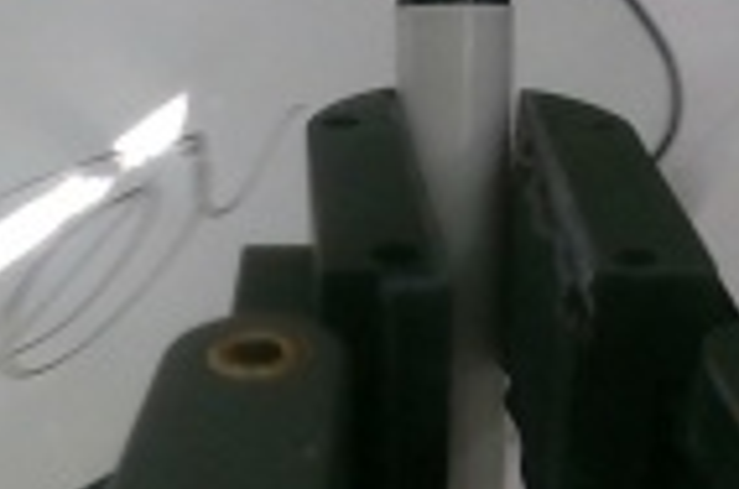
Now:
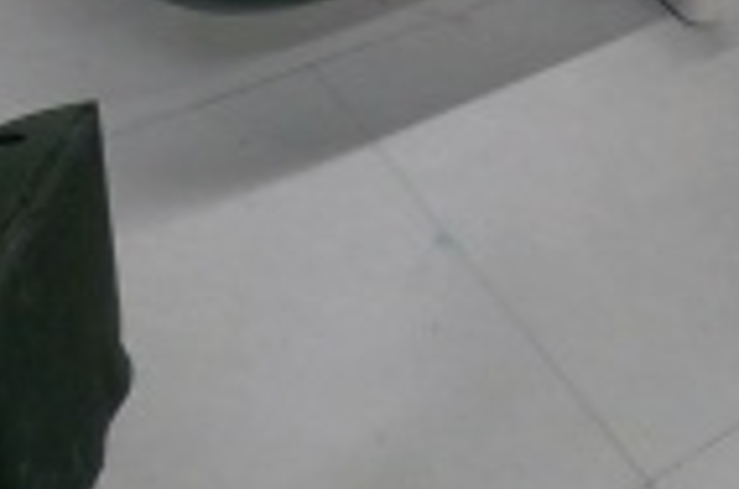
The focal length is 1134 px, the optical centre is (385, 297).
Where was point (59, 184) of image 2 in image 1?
on the gripper
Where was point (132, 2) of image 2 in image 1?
out of view
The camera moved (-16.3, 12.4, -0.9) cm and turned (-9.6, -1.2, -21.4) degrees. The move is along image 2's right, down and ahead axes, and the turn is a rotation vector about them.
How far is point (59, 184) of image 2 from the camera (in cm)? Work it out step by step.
Match in image 1: it moves with the camera, so can't triangulate
Depth: about 9.7 cm
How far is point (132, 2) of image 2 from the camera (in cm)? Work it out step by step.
Match in image 1: out of view, so can't triangulate
Depth: about 20.3 cm
